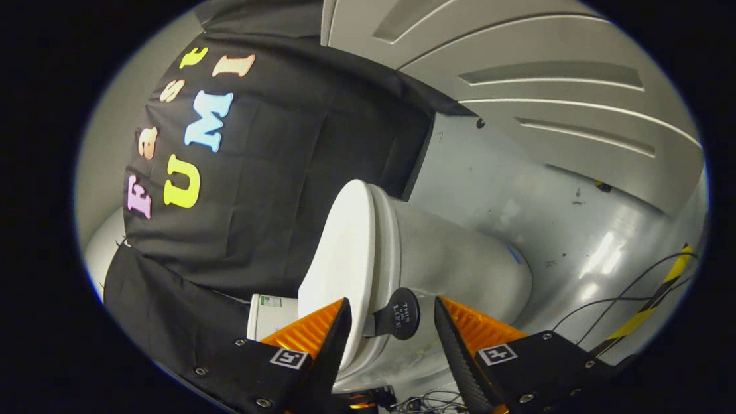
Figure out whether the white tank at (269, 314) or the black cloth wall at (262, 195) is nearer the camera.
The white tank.
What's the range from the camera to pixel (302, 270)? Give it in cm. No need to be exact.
Approx. 105 cm.
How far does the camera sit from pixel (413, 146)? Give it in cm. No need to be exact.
Approx. 108 cm.
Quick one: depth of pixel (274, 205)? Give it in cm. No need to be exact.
Approx. 99 cm.
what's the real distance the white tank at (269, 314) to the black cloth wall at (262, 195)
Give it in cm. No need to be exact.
Approx. 72 cm.
